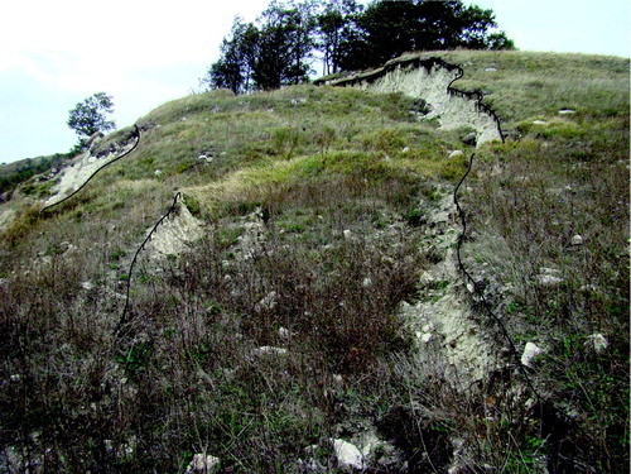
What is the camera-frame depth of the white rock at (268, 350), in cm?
280.1
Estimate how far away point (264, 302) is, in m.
3.50
